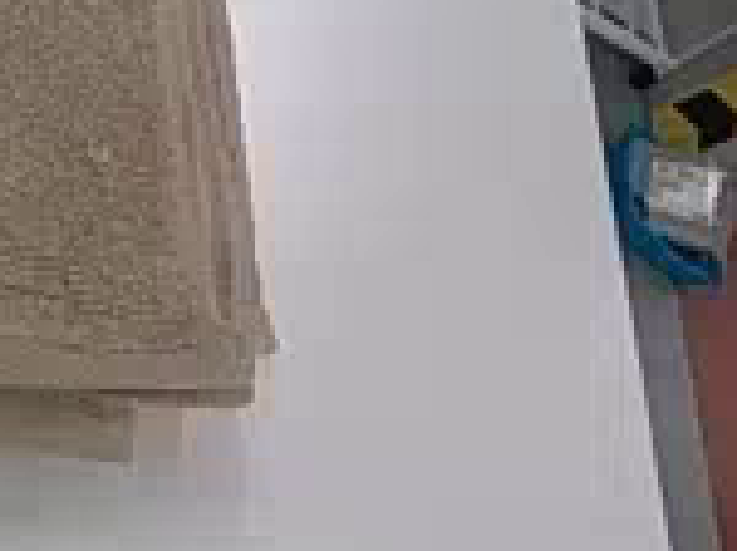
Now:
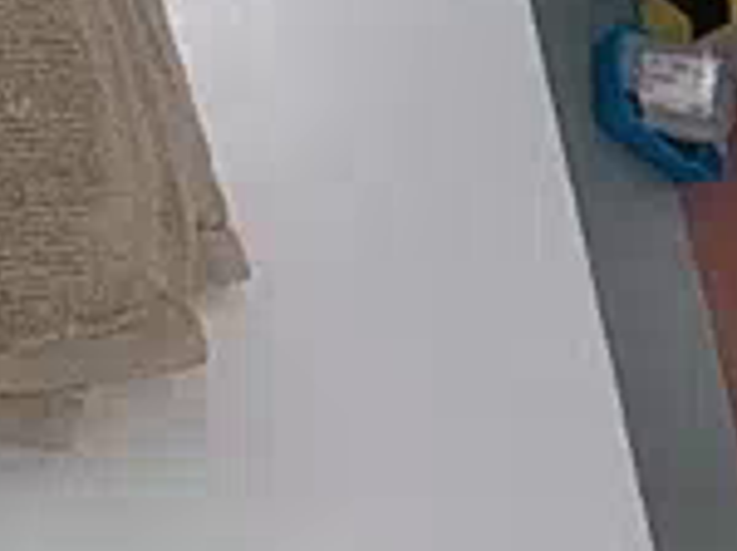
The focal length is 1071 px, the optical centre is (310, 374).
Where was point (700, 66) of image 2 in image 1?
[704, 176]
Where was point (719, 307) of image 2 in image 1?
[708, 408]
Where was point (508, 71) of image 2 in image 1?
[589, 225]
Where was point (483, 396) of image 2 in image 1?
[560, 518]
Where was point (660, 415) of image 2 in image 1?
hidden
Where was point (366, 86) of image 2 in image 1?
[475, 237]
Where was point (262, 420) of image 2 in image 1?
[385, 532]
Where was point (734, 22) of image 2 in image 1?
out of view
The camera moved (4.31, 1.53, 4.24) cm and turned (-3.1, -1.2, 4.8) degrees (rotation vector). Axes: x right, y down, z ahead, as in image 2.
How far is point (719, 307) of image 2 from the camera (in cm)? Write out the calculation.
In image 1: (708, 408)
Lens distortion: small
Without the rotation = (708, 408) rotated by (3.1, 1.2, -4.8) degrees = (733, 315)
Parallax in x = 733 − 719 = 14 px
Pixels from centre = 733 − 310 = 423 px
Depth = (focal length × move right − pixels from centre × move ahead) ÷ parallax = (1071 × 4.31 − 423 × 4.24) ÷ 14 = (4616.01 − 1793.52) ÷ 14 = 2822.49 ÷ 14 = 201.6 cm
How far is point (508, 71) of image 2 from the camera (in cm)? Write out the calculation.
In image 1: (589, 225)
Lens distortion: small
Without the rotation = (589, 225) rotated by (3.1, 1.2, -4.8) degrees = (600, 140)
Parallax in x = 600 − 508 = 92 px
Pixels from centre = 600 − 310 = 290 px
Depth = (focal length × move right − pixels from centre × move ahead) ÷ parallax = (1071 × 4.31 − 290 × 4.24) ÷ 92 = (4616.01 − 1229.6) ÷ 92 = 3386.41 ÷ 92 = 36.8 cm
